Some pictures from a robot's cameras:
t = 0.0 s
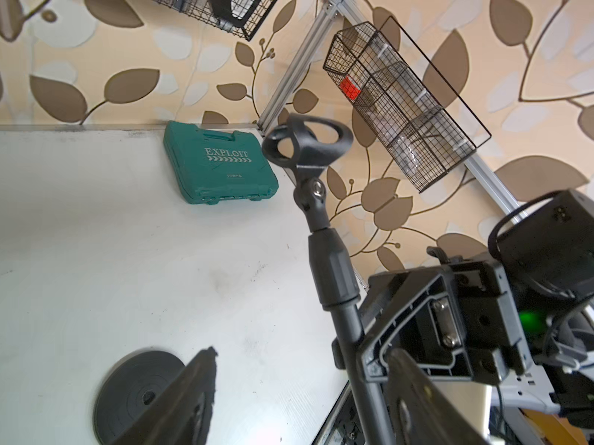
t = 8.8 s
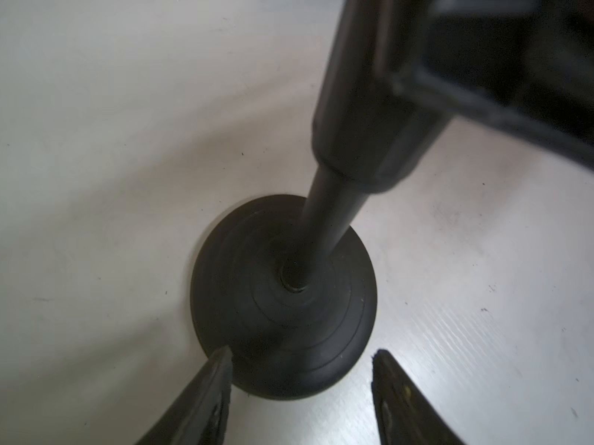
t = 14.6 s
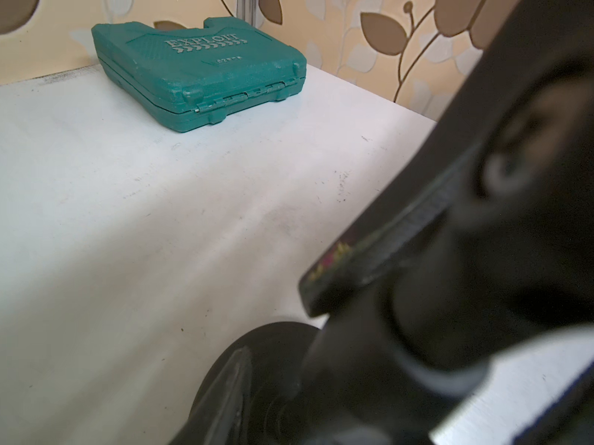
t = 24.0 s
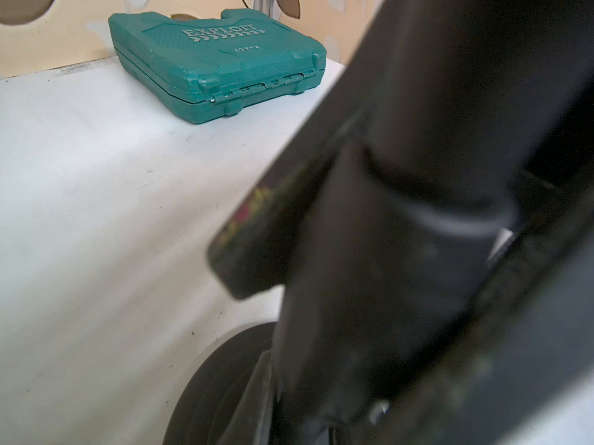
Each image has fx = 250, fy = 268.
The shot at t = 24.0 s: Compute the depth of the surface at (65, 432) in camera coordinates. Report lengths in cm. ~12.3 cm
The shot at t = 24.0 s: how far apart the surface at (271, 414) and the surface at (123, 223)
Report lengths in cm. ~18.9 cm
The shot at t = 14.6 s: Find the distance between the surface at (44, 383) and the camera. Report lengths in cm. ~14.6 cm
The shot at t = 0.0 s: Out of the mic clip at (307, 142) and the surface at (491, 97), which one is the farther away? The surface at (491, 97)
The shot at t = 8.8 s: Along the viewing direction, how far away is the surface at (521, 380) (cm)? ~16.8 cm
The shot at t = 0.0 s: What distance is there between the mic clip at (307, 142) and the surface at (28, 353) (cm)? ~42.3 cm
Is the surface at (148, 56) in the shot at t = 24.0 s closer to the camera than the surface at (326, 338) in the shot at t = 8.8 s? No
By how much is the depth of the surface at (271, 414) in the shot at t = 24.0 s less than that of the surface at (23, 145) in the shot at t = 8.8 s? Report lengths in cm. 8.9 cm
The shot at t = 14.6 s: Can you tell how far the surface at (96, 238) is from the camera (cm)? ~20.5 cm
